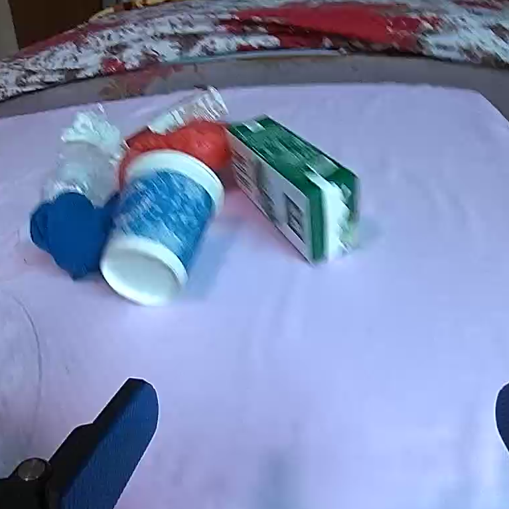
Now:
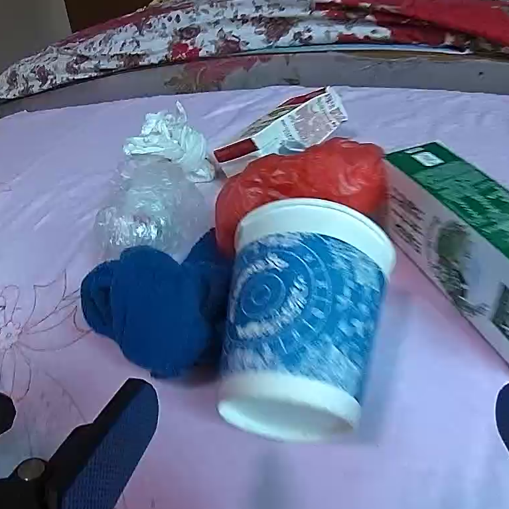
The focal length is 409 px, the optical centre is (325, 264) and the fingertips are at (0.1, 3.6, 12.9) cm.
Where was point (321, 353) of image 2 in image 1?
[156, 228]
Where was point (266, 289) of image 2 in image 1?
[132, 200]
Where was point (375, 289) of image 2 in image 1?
[201, 202]
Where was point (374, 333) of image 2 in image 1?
[201, 229]
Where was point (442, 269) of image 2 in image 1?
[260, 197]
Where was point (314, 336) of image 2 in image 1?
[153, 219]
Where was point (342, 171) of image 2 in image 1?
[195, 138]
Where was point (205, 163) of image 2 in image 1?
[119, 148]
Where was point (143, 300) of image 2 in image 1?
[67, 224]
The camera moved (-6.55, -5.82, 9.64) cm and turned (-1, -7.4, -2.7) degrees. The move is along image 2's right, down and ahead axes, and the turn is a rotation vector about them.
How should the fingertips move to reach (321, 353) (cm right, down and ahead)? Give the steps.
Match in image 1: (156, 228)
Lens distortion: large, but it mostly cancels out here
Without the rotation = (156, 228) rotated by (1, 7.4, 2.7) degrees = (217, 216)
Parallax in y = 216 - 353 = -137 px
Pixels from centre = 216 - 264 = -48 px
Depth = (focal length * move down - pixels from centre * move ahead) / parallax = (409 * (-5.82) - (-48) * 9.64) / (-137) = (-2380.38 - (-462.72)) / (-137) = -1917.66 / (-137) = 14.0 cm
Right of the camera = (x - centre x) * depth / focal length = (321 - 325) * 14.0 / 409 = -0.1 cm
Down from the camera = (y - centre y) * depth / focal length = (353 - 264) * 14.0 / 409 = 3.0 cm
From the fingertips = (right, down, depth) - fingertips = (-0.1, 3.0, 14.0) - (0.1, 3.6, 12.9) = (-0.2, -0.6, 1.1) cm
If I closed now, would that point be between the fingertips? maybe
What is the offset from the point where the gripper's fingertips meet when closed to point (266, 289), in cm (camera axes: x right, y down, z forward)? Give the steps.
Match in image 1: (132, 200)
Lens distortion: too large to triangulate
Depth ≈ 14.8 cm
Right of the camera = (x - centre x) * depth / focal length = (266 - 325) * 14.8 / 409 = -2.1 cm
Down from the camera = (y - centre y) * depth / focal length = (289 - 264) * 14.8 / 409 = 0.9 cm
From the fingertips = (right, down, depth) - fingertips = (-2.1, 0.9, 14.8) - (0.1, 3.6, 12.9) = (-2.2, -2.7, 1.9) cm
If I closed now, would that point be between the fingertips? no
